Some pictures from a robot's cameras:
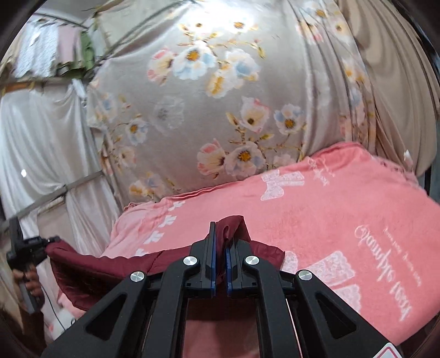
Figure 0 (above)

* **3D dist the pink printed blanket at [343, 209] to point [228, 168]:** 63 cm.
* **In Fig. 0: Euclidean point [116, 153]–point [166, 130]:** 42 cm.
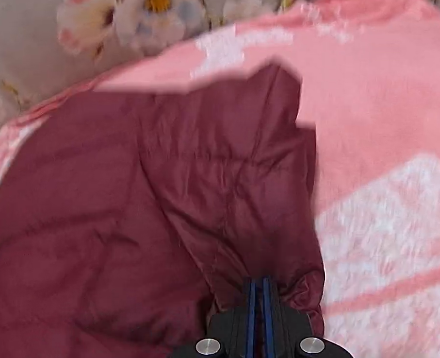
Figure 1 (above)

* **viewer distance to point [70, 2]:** 56 cm.
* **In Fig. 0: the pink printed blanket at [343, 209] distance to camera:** 42 cm.
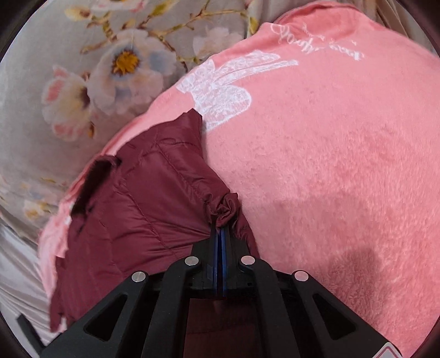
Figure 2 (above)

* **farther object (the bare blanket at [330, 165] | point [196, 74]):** Point [196, 74].
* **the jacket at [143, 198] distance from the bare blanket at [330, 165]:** 15 cm.
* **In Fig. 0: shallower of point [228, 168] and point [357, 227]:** Point [357, 227].
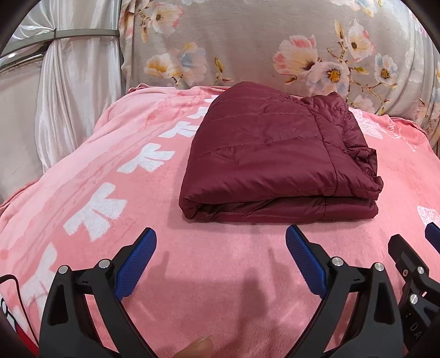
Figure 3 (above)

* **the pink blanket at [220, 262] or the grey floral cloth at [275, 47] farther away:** The grey floral cloth.
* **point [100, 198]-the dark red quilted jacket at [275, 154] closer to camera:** The dark red quilted jacket at [275, 154].
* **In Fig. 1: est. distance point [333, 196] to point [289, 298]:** 10 cm.
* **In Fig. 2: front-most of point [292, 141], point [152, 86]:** Point [292, 141].
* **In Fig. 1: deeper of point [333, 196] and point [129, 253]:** Point [333, 196].
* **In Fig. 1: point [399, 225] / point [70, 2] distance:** 76 cm.
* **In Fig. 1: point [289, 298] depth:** 12 cm.
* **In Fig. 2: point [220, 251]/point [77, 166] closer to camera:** Point [220, 251].
